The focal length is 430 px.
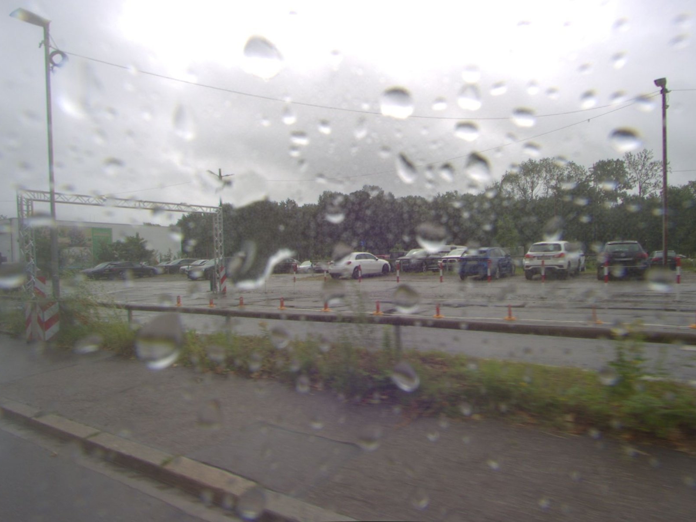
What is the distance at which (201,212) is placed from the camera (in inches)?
689

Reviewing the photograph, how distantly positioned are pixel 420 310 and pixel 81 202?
11.0m

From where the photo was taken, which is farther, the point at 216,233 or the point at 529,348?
the point at 216,233

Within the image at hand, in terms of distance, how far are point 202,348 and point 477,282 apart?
14.0 m

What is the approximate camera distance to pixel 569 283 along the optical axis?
15538 mm

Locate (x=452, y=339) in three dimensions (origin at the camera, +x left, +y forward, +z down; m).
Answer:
(-1.73, 6.91, 1.24)

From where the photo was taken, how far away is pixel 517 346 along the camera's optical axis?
6185 millimetres

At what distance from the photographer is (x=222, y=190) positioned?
118 ft

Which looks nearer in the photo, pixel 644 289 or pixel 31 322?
pixel 31 322

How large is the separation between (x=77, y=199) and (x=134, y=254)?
42.7 meters

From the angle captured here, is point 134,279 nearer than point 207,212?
No

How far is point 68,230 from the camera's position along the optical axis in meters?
67.6

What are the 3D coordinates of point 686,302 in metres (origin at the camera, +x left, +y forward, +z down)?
(-7.98, 9.60, 0.95)

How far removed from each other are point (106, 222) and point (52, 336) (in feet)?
236

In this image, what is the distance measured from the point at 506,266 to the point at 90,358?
17613 mm

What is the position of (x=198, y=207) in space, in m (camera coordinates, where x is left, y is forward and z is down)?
(5.93, 17.42, -2.04)

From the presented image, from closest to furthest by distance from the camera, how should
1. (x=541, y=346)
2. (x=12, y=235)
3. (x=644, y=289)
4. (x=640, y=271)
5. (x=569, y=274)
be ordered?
1. (x=541, y=346)
2. (x=644, y=289)
3. (x=640, y=271)
4. (x=569, y=274)
5. (x=12, y=235)

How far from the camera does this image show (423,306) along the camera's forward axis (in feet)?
36.6

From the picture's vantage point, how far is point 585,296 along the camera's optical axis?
39.1ft

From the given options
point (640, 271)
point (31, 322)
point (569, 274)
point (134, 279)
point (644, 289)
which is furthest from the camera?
point (134, 279)

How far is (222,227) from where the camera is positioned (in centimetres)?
1844

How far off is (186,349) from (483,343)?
447 centimetres

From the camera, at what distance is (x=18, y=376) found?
806 centimetres
